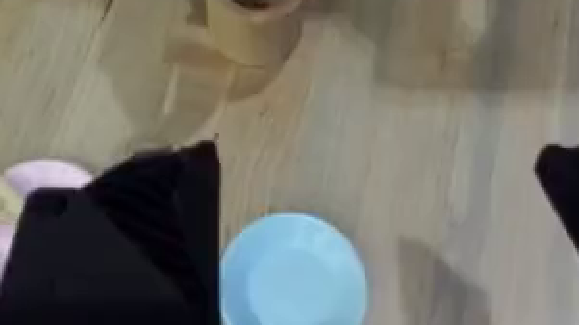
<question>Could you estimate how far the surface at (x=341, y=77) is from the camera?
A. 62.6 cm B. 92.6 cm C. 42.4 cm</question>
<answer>C.</answer>
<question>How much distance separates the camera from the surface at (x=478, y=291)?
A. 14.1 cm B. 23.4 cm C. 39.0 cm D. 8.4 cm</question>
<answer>C.</answer>
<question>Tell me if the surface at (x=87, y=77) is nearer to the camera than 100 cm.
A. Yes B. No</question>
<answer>A.</answer>
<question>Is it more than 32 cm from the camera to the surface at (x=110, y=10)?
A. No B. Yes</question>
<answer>B.</answer>
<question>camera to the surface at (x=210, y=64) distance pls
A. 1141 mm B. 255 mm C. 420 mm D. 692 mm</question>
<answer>C.</answer>
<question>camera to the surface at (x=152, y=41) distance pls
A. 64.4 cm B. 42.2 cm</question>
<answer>B.</answer>
